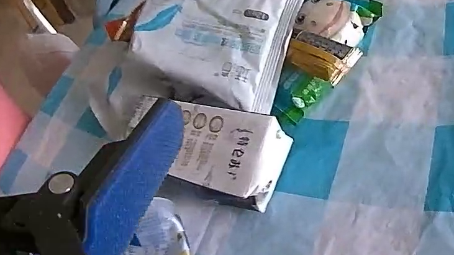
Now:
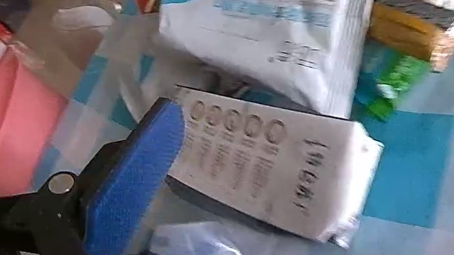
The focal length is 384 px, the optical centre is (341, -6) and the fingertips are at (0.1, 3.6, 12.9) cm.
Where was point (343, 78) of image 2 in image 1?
[266, 90]
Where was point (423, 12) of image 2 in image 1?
[326, 46]
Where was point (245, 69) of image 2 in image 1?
[197, 81]
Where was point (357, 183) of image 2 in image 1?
[272, 159]
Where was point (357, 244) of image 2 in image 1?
[273, 211]
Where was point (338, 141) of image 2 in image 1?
[259, 129]
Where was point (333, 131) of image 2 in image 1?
[257, 122]
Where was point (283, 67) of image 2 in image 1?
[224, 80]
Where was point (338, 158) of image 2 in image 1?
[259, 140]
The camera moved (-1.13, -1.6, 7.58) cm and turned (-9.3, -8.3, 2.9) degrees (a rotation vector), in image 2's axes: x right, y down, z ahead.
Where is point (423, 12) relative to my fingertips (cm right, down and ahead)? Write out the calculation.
Match in image 1: (326, 46)
Lens distortion: small
Without the rotation = (326, 46) rotated by (9.3, 8.3, -2.9) degrees = (383, -17)
Parallax in x = 383 - 423 = -40 px
Pixels from centre = 383 - 341 = 42 px
Depth = (focal length * move right - pixels from centre * move ahead) / parallax = (384 * (-1.13) - 42 * 7.58) / (-40) = (-433.92 - 318.36) / (-40) = -752.28 / (-40) = 18.8 cm
Right of the camera = (x - centre x) * depth / focal length = (423 - 341) * 18.8 / 384 = 4.0 cm
Down from the camera = (y - centre y) * depth / focal length = (12 - (-6)) * 18.8 / 384 = 0.9 cm
From the fingertips = (right, down, depth) - fingertips = (4.0, 0.9, 18.8) - (0.1, 3.6, 12.9) = (3.9, -2.7, 5.9) cm
If I closed now, would that point be between the fingertips? no
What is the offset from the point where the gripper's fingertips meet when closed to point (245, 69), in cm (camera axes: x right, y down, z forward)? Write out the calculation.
Match in image 1: (197, 81)
Lens distortion: too large to triangulate
Depth ≈ 18.8 cm
Right of the camera ≈ -4.9 cm
Down from the camera ≈ 3.8 cm
From the fingertips = (right, down, depth) - fingertips = (-4.9, 3.8, 18.8) - (0.1, 3.6, 12.9) = (-5.0, 0.2, 5.9) cm
If I closed now, would that point be between the fingertips? no
